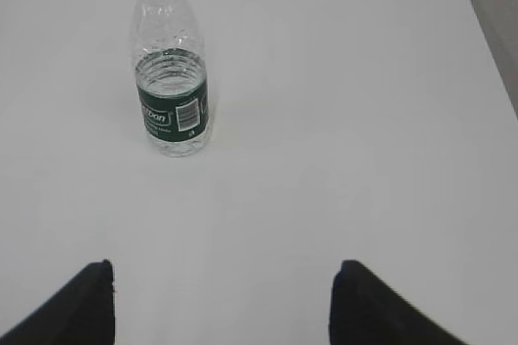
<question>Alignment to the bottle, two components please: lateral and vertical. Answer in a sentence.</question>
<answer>The sideways and vertical offset from the gripper's axis to the bottle is 34 millimetres left and 19 millimetres up.</answer>
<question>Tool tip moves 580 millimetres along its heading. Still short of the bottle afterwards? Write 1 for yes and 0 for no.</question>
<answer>0</answer>
